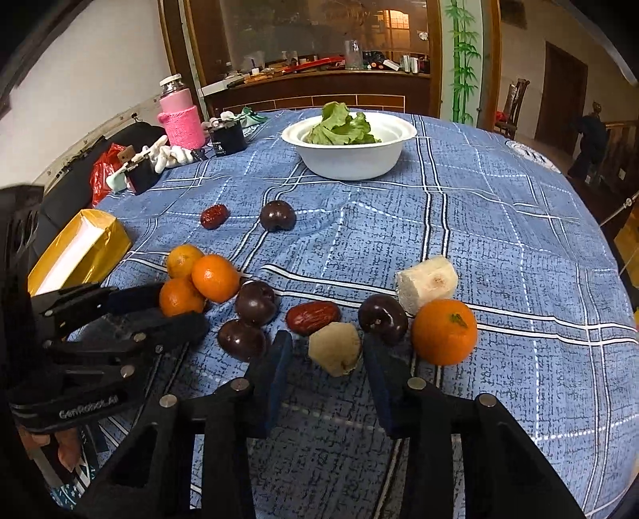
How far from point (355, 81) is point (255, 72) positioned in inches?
22.59

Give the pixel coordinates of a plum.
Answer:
[383, 318]

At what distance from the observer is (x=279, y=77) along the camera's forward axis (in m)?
0.84

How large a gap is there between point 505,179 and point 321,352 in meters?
0.31

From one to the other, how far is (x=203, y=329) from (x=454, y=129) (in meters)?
0.48

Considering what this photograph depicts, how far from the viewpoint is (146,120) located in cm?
106.5

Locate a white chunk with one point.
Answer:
[427, 282]

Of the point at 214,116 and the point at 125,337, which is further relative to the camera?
the point at 214,116

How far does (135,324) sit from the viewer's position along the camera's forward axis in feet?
0.33

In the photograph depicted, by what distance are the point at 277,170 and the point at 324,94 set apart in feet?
2.85

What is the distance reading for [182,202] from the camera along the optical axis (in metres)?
0.26

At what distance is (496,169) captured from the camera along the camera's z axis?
0.25 meters

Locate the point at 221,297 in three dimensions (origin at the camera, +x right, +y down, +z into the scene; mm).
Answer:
(-67, 15, 147)

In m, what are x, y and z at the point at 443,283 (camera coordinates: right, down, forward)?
(0.066, 0.005, 0.126)

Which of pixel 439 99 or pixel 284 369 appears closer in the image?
pixel 284 369

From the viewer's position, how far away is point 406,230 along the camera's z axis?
0.18 m

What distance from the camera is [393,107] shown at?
0.82 metres

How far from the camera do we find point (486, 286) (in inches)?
5.80

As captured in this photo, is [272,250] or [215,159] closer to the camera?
[272,250]
